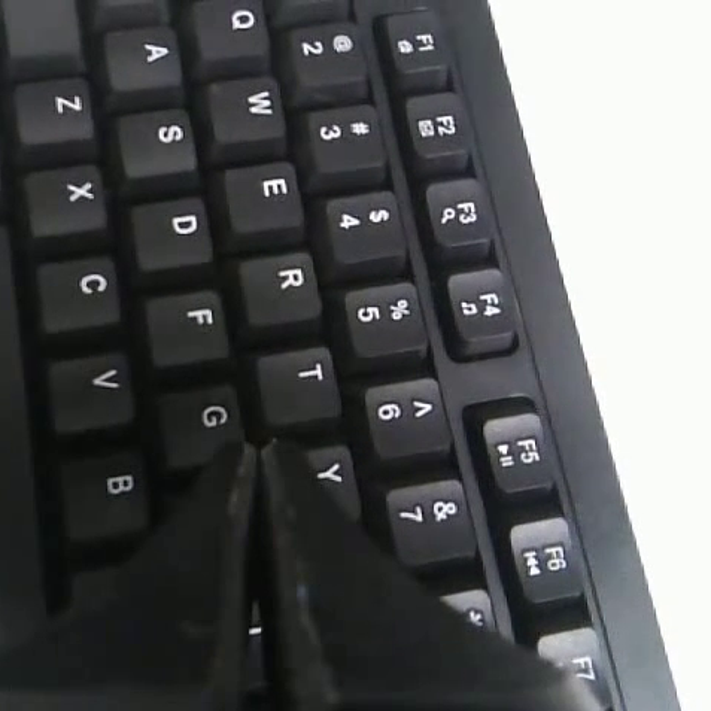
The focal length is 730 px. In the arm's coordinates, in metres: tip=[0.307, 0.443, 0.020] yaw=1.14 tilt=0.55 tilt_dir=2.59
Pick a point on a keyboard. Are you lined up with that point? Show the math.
Keyboard: pixel (140, 234)
Going straight down, the gripper lands at: (250, 527)
Gap right in the image ≈ -0.022 m
Gap up in the image ≈ 0.055 m
Image right, in the arm's axes = (cos(yaw), sin(yaw)) = (cos(1.14), sin(1.14)) = (0.418, 0.909)
Image up, in the arm's axes = (-sin(yaw), cos(yaw)) = (-0.909, 0.418)
Move = gap right * image right + gap up * image up = -0.022 * (0.418, 0.909) + 0.055 * (-0.909, 0.418) = (-0.059, 0.003) m
Goal = tip + move = (0.307, 0.443) + (-0.059, 0.003) = (0.248, 0.446) m
Distance to move = sqrt((-0.059)^2 + 0.003^2) = 0.059 m
Lined up (within 0.02 m)? 0.059 >= 0.02, so no
